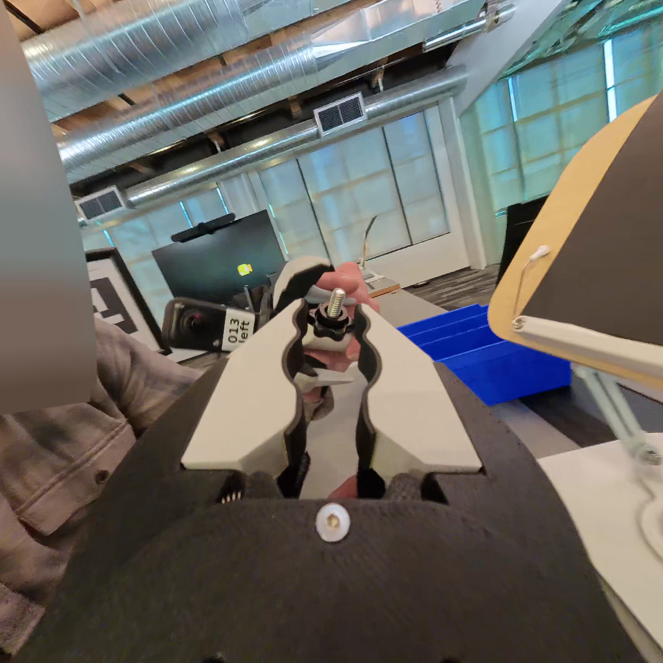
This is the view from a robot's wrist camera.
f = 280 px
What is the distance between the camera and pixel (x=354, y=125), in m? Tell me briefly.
The depth of pixel (x=354, y=125) is 3.913 metres.

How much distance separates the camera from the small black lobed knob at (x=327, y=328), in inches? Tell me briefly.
The distance between the lens and the small black lobed knob at (x=327, y=328) is 5.8 inches.

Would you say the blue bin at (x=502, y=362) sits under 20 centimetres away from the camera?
no

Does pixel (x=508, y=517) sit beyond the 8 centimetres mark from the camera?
no

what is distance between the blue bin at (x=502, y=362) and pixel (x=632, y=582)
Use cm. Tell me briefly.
Measured in 3D, the distance from the blue bin at (x=502, y=362) to pixel (x=632, y=582) is 24.0 centimetres.

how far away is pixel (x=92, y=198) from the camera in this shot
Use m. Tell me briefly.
Pixel (x=92, y=198) lies at roughly 4.052 metres from the camera.

